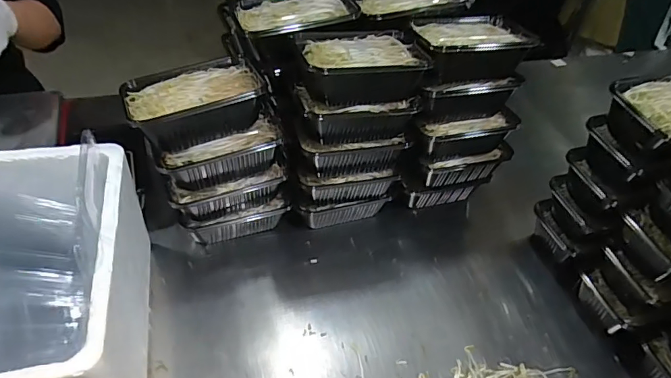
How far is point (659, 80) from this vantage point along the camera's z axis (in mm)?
649

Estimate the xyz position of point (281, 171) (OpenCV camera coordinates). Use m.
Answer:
(-0.083, -0.027, 0.715)

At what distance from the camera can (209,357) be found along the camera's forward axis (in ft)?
2.07

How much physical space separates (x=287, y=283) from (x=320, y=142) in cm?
22.3

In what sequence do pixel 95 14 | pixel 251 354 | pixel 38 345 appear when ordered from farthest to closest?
pixel 95 14
pixel 251 354
pixel 38 345

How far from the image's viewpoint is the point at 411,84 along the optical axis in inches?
26.01

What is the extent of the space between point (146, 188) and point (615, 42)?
61.61 inches

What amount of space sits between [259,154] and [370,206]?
9.24 inches

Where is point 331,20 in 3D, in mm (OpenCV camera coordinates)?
(-5, -248, 691)

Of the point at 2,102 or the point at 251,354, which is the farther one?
the point at 2,102

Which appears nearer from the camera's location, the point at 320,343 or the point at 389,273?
the point at 320,343

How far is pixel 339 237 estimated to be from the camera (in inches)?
31.77

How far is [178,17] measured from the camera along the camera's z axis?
103.92 inches

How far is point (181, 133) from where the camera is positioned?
0.60 m

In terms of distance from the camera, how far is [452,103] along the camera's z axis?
0.71m

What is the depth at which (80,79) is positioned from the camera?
2.46 metres

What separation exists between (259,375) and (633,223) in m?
0.53

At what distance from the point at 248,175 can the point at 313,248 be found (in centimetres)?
17.5

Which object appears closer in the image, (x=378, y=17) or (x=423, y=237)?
(x=378, y=17)

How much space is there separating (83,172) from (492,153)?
0.62m

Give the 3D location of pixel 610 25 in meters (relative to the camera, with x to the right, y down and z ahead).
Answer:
(0.917, -0.544, 1.563)

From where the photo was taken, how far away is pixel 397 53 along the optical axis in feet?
2.10

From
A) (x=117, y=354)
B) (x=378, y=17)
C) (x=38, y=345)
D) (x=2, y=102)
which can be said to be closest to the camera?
(x=117, y=354)
